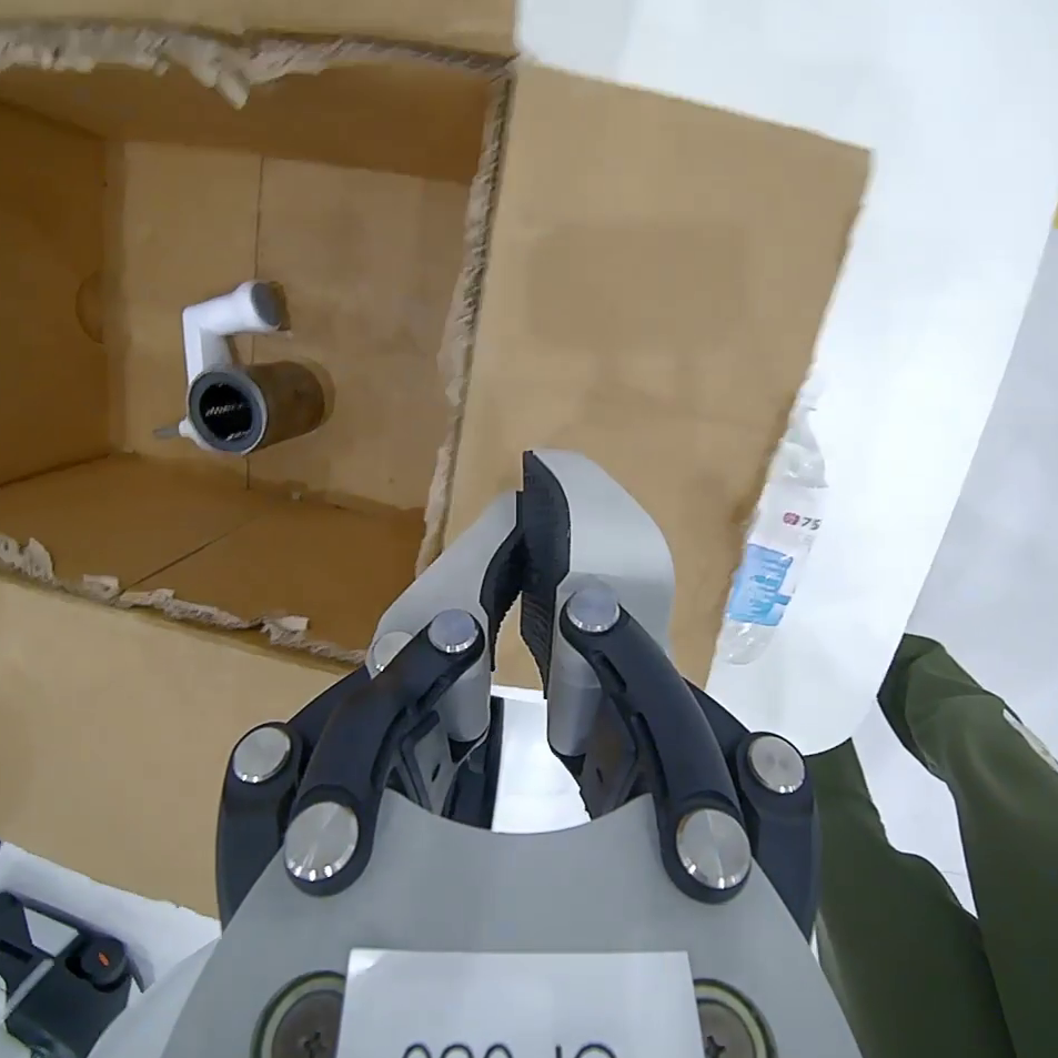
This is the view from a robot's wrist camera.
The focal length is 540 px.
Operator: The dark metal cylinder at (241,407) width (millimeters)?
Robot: About 47 millimeters across.
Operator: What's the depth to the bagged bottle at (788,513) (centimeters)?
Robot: It's about 29.6 centimeters away.
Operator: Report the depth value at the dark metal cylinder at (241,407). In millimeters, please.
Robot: 319 millimeters, roughly.
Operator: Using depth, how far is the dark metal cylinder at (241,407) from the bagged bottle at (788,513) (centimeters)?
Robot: roughly 32.5 centimeters
